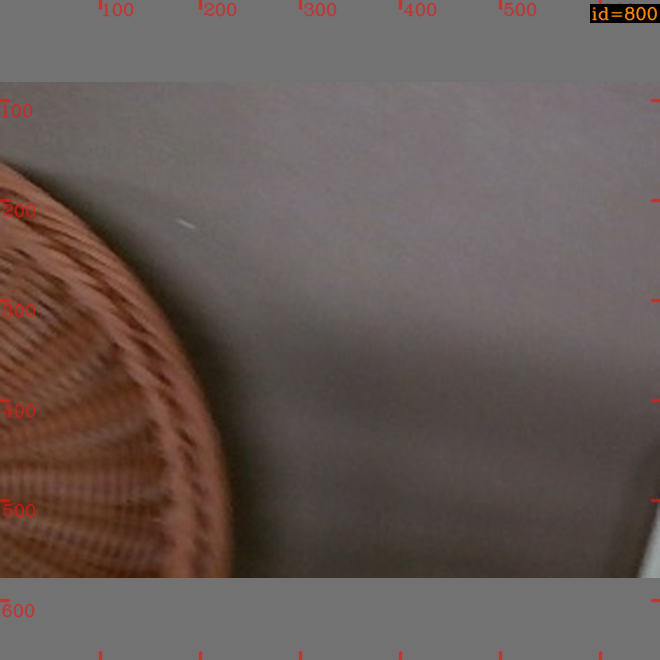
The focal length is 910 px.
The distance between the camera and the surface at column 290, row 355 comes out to 40.1 cm.
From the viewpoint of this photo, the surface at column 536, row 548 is 39.4 cm away.
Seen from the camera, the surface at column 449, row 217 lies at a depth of 38.4 cm.
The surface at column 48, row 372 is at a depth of 40.3 cm.
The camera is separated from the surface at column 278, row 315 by 39.9 cm.
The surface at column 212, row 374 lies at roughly 40.6 cm from the camera.
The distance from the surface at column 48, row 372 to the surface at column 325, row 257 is 12.4 cm.
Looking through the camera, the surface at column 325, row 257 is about 39.4 cm away.
